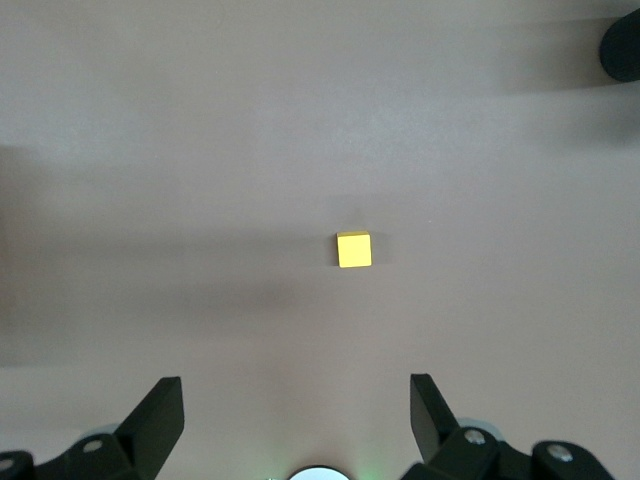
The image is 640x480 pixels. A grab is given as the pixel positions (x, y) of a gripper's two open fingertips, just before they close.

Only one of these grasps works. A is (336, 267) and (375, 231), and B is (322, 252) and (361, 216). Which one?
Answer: A

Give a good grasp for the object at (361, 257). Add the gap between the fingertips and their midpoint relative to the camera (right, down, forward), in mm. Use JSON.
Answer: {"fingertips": [[332, 248], [374, 245]], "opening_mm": 68, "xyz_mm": [50, 9, 625]}

